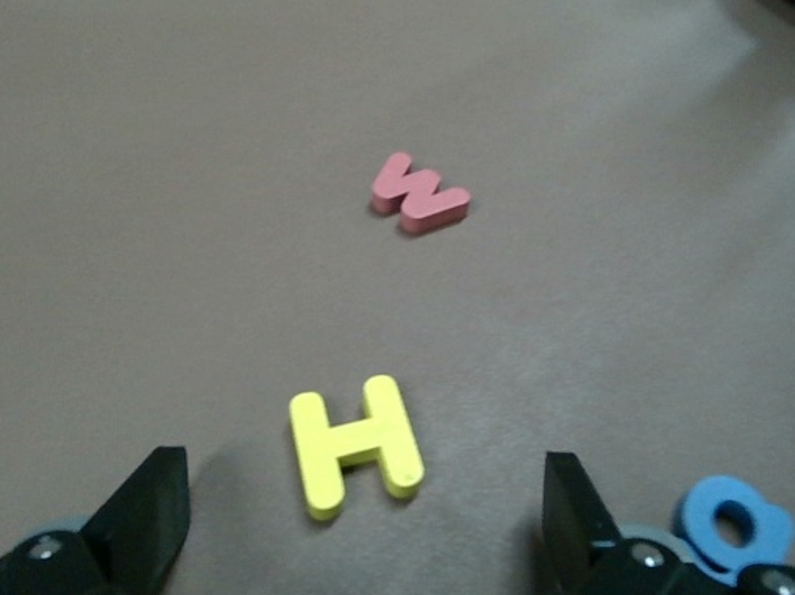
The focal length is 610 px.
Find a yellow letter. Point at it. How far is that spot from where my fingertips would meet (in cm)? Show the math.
Where the fingertips would meet: pixel (366, 479), depth ≈ 16.4 cm
Yellow letter: pixel (380, 438), depth ≈ 15.5 cm
Forward = object depth - fingertip depth = 15.5 - 16.4 = -0.9 cm
Right of the fingertips ≈ 0.4 cm
Down from the fingertips ≈ -1.4 cm
Total distance = √(forward² + right² + down²) = √((-0.9)² + 0.4² + (-1.4)²) = 1.7 cm
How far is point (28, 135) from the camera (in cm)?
23.6
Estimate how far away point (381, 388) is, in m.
0.17
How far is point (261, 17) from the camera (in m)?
0.30
